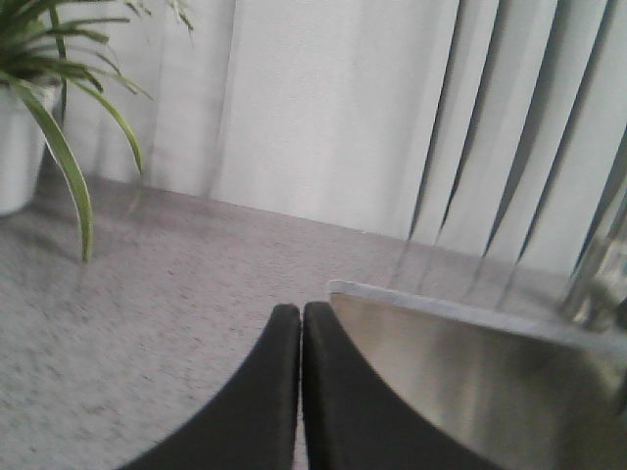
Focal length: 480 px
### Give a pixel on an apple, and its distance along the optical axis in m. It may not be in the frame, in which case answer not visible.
not visible

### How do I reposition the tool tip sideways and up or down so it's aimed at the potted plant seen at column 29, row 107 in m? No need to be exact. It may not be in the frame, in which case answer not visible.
left 0.21, then up 0.01

